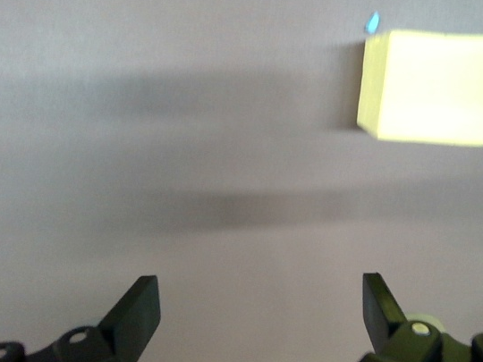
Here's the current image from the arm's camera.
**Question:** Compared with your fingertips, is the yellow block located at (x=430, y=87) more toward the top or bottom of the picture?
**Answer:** top

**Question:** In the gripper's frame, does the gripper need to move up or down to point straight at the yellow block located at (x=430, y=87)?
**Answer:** up

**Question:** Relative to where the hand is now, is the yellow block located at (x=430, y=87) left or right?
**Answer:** right

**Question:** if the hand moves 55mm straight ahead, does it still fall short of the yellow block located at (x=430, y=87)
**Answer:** no

